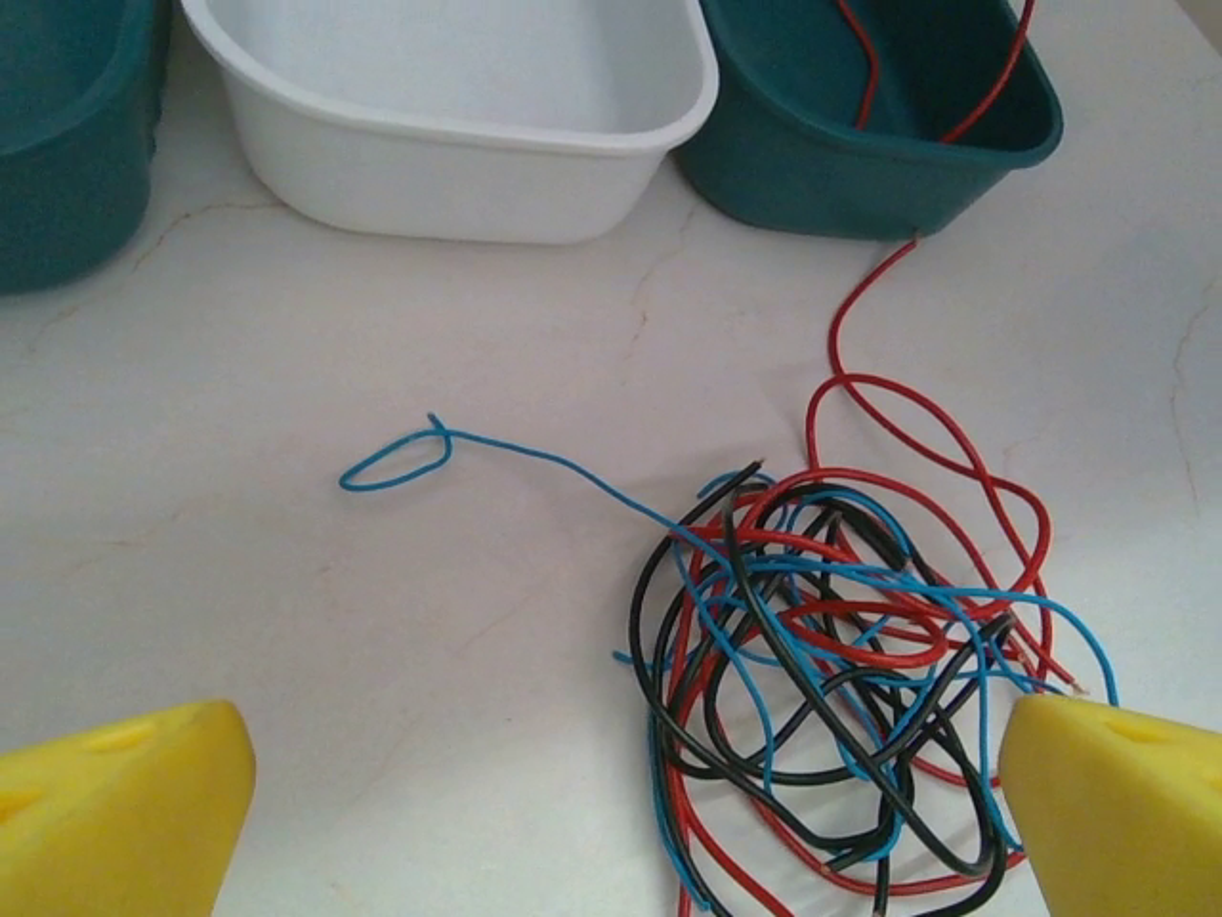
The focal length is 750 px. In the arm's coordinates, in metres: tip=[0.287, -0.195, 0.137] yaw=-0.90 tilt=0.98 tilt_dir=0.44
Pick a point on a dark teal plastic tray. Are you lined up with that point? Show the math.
Dark teal plastic tray: at (83, 62)
Going straight down, the gripper lands at: (474, 800)
Gap right in the image ≈ -0.151 m
Gap up in the image ≈ 0.223 m
Image right, in the arm's axes = (cos(yaw), sin(yaw)) = (cos(-0.90), sin(-0.90)) = (0.622, -0.783)
Image up, in the arm's axes = (-sin(yaw), cos(yaw)) = (0.783, 0.622)
Move = gap right × image right + gap up × image up = -0.151 × (0.622, -0.783) + 0.223 × (0.783, 0.622) = (0.081, 0.257) m
Target = tip + move = (0.287, -0.195) + (0.081, 0.257) = (0.368, 0.062) m
Length of the move = √(0.081² + 0.257²) = 0.269 m
Lined up (within 0.02 m)? 0.269 ≥ 0.02, so no
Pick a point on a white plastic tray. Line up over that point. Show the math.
White plastic tray: at (443, 119)
Going straight down, the gripper lands at: (474, 800)
Gap right in the image ≈ -0.033 m
Gap up in the image ≈ 0.168 m
Image right, in the arm's axes = (cos(yaw), sin(yaw)) = (cos(-0.90), sin(-0.90)) = (0.622, -0.783)
Image up, in the arm's axes = (-sin(yaw), cos(yaw)) = (0.783, 0.622)
Move = gap right × image right + gap up × image up = -0.033 × (0.622, -0.783) + 0.168 × (0.783, 0.622) = (0.111, 0.130) m
Target = tip + move = (0.287, -0.195) + (0.111, 0.130) = (0.398, -0.065) m
Length of the move = √(0.111² + 0.130²) = 0.171 m
Lined up already (within 0.02 m)? 0.171 ≥ 0.02, so no
